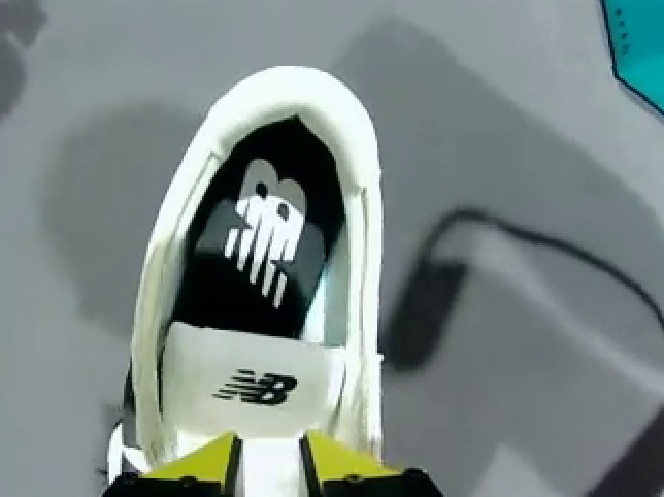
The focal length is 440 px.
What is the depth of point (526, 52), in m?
0.241
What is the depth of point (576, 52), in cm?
24.6
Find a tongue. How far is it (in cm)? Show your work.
Pixel: (250, 384)
Endpoints: (161, 374), (337, 401)
Apparent span = sqrt((337 - 161)^2 + (401 - 374)^2) = 178 px
Actual span ≈ 5.6 cm
Distance from the camera = focal length * actual span / apparent span = 440 * 5.6 / 178 = 13.8 cm
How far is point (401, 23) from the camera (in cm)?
23.3
